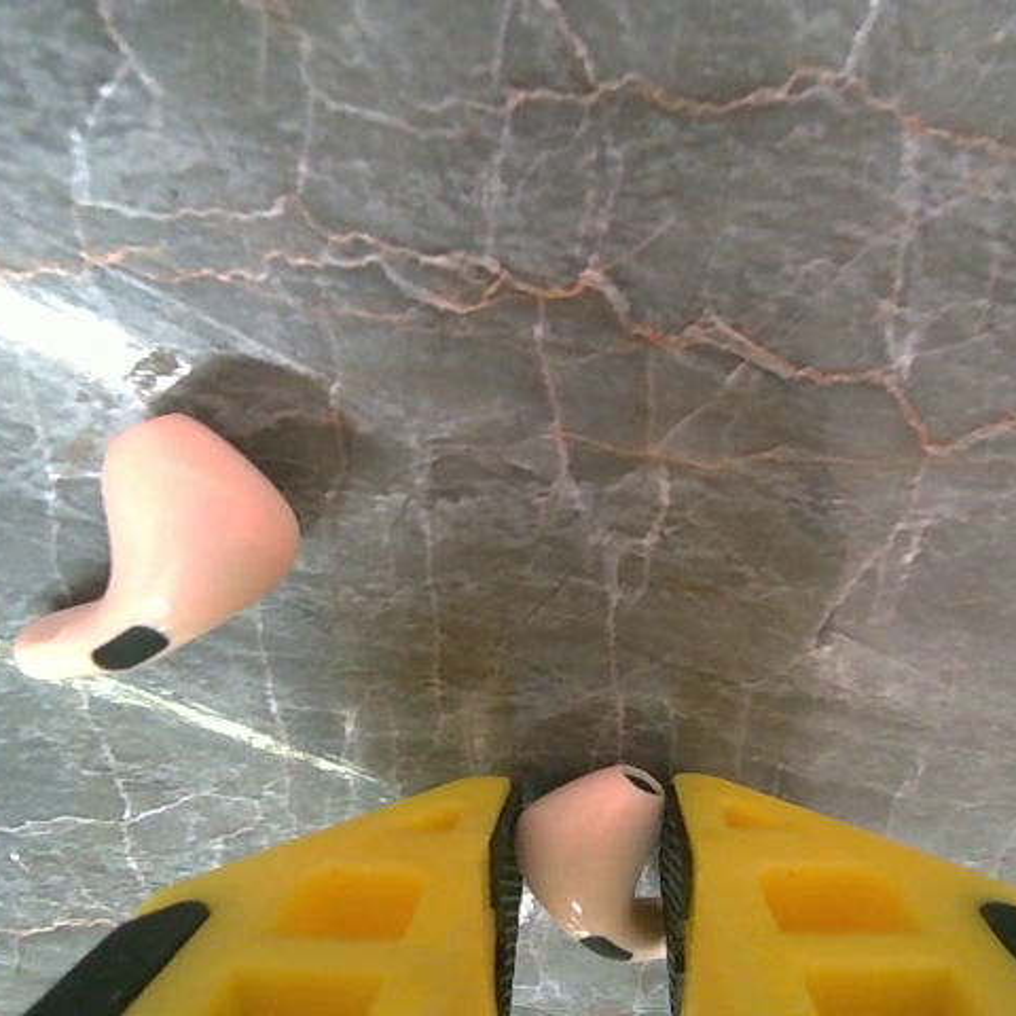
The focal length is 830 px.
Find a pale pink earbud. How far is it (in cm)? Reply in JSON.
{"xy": [204, 530], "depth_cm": 6.2}
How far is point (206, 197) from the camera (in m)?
0.060
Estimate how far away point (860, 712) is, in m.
0.087
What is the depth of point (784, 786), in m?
0.092
